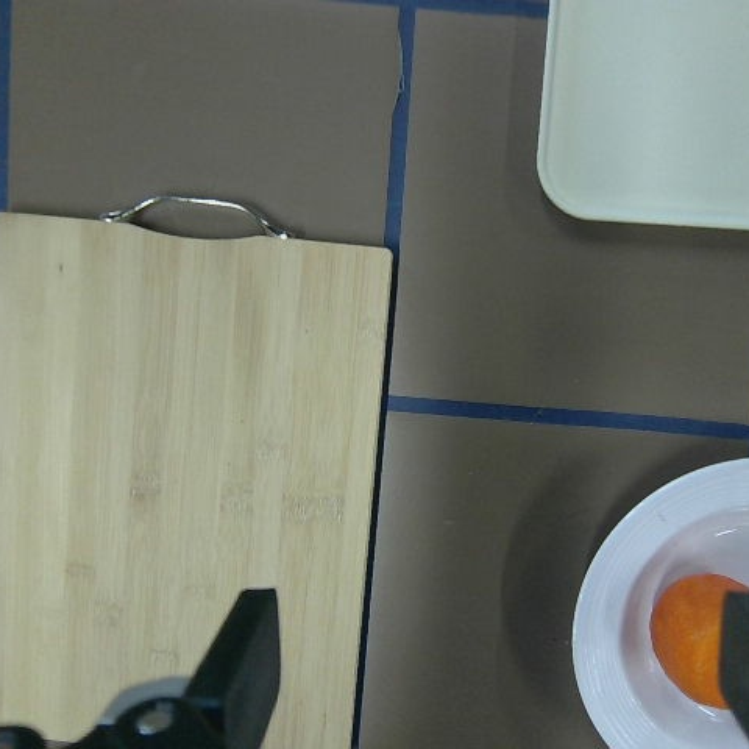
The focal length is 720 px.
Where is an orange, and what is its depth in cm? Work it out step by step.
Location: (687, 617)
Edge pixels: (684, 692), (705, 575)
Size in the image = √((705 - 684)² + (692 - 575)²) = 119 px
Actual size ≈ 6.9 cm
Depth = focal length · actual size / size in the image = 720 · 6.9 / 119 = 41.7 cm
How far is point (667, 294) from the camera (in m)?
0.45
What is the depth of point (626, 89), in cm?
43.1
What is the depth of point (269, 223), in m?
0.44
